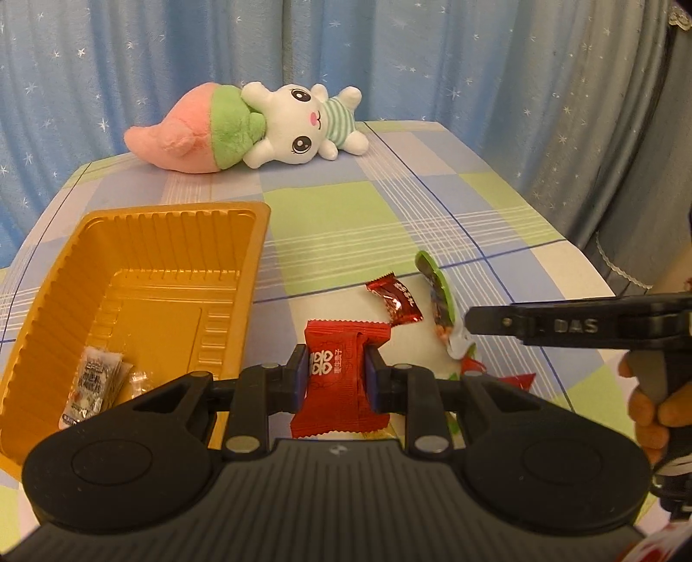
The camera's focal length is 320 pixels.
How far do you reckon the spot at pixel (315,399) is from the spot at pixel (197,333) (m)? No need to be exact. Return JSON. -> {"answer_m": 0.17}
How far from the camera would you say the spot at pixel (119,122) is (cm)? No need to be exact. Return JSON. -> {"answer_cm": 51}
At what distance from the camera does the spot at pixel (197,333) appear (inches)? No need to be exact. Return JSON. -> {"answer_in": 10}
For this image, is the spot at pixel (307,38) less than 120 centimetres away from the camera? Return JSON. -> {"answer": true}
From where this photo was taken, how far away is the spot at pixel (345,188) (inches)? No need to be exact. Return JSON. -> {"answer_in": 17}
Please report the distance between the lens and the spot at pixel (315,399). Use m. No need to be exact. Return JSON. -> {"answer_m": 0.13}
